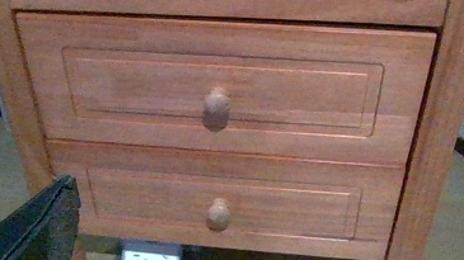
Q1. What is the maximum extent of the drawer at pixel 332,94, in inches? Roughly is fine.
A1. 15

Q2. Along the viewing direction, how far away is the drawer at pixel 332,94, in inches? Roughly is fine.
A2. 18

